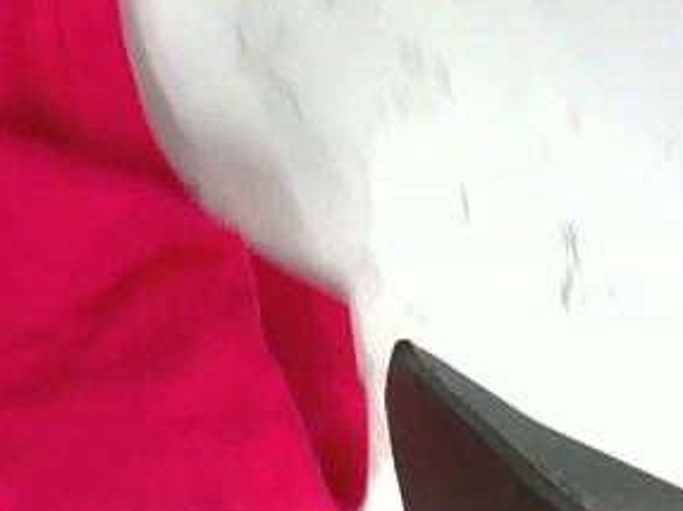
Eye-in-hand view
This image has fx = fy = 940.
If you stretched a string from the spot at [459, 435] straight to the spot at [118, 8], how long would it be? No need to be exact. Answer in a sentence. In the real scene, the spot at [459, 435] and the spot at [118, 8] are separated by 183 millimeters, point to point.
Which one's nearer, the spot at [459, 435] or the spot at [118, 8]? Answer in a sentence. Of the spot at [459, 435] and the spot at [118, 8], nearest the camera position is the spot at [459, 435].
How far does the camera sit from the spot at [208, 146]? No need to be exact. Answer in a sentence. As far as I can tell, the spot at [208, 146] is 265 millimeters from the camera.
Estimate the camera's range to the spot at [225, 137]. No need to be exact. Answer in a sentence. Along the camera's viewing axis, the spot at [225, 137] is 264 millimeters out.
Please report the distance between the lens and the spot at [51, 462]. No need to be exact. Answer in a sentence. As far as I can tell, the spot at [51, 462] is 271 millimeters from the camera.
Compute the depth of the spot at [321, 321] in camera coordinates. No need to be exact. Answer in a sentence. The spot at [321, 321] appears at a camera distance of 268 millimeters.
